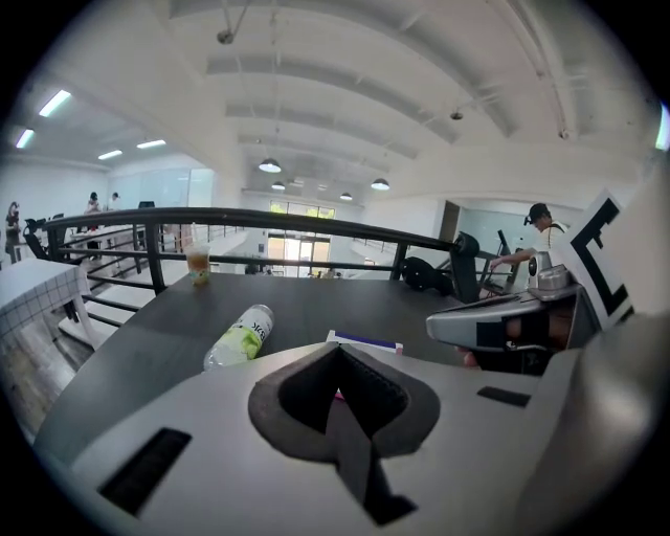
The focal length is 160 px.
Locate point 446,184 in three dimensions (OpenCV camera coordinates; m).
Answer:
(2.905, -2.182, 3.495)

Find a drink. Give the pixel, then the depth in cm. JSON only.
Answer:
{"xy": [198, 261], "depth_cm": 43.3}

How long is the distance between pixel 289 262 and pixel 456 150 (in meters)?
5.01

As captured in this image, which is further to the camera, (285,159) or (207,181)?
(285,159)

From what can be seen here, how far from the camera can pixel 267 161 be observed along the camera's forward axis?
3.17m

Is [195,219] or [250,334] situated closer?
[250,334]

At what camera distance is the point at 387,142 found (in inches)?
153.34

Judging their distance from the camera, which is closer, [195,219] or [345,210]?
[195,219]

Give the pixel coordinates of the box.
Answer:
(365,342)

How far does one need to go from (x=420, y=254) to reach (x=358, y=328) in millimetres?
3455

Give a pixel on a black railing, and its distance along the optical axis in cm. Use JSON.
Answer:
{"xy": [261, 220], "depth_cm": 65.2}

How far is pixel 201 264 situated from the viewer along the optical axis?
0.44 meters

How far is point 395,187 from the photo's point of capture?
5.30 meters

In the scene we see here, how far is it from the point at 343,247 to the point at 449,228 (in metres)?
4.56

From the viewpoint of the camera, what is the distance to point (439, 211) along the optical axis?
4.08 meters

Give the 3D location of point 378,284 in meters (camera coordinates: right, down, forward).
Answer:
(0.199, 0.091, 0.764)

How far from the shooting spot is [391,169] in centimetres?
525.7

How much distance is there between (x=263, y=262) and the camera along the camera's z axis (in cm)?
74.2

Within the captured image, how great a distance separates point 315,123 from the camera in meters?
3.29

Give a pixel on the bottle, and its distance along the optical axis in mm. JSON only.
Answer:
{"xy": [239, 337], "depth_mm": 216}

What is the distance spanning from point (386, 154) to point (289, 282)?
5.52m
